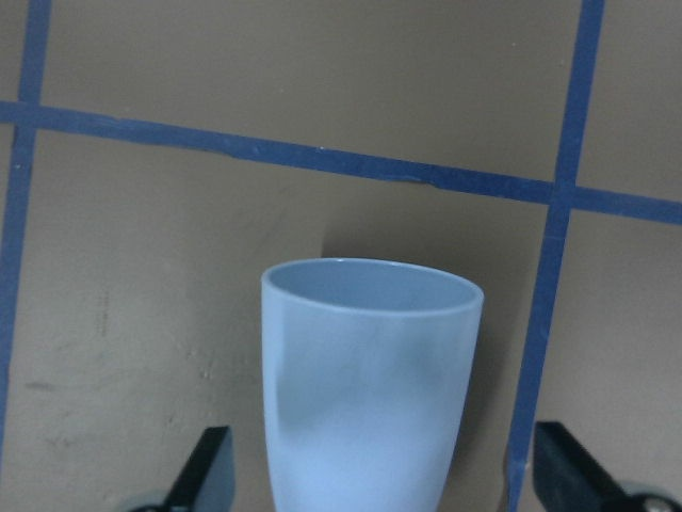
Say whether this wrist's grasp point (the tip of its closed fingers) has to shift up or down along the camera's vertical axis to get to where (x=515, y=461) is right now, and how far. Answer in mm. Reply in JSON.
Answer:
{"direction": "down", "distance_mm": 35}

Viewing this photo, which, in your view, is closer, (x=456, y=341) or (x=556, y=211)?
(x=456, y=341)

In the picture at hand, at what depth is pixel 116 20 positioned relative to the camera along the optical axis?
0.692ft

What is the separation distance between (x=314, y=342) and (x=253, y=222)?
3.24 inches

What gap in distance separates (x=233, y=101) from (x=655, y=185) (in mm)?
187

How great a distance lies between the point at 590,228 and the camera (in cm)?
21.7

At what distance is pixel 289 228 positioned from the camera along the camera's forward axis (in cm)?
21.7

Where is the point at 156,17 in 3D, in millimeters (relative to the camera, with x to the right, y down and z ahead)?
(-80, -103, 211)

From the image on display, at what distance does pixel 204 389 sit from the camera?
8.74 inches

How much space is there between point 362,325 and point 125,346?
128mm

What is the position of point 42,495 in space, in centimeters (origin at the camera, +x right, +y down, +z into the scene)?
(-13.7, 10.9, 22.5)

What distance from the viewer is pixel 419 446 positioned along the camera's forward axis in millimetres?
157

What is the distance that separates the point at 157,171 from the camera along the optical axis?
0.706ft

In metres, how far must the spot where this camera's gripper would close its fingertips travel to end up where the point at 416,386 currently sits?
0.022

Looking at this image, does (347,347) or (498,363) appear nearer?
(347,347)

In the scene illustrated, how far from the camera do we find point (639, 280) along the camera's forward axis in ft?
0.717

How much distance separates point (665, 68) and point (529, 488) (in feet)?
0.640

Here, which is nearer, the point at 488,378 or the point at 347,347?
the point at 347,347

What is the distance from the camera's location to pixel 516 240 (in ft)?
0.712

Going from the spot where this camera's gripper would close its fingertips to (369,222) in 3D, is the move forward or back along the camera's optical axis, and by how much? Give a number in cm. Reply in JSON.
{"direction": "forward", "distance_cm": 5.6}

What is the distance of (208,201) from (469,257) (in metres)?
0.117

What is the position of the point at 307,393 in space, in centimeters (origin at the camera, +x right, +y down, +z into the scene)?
(-1.1, 4.3, 15.6)

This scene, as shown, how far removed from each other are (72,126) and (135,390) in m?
0.119

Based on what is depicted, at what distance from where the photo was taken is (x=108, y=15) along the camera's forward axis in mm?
211

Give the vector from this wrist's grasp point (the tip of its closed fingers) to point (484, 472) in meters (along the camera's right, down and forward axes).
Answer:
(0.052, 0.040, 0.064)
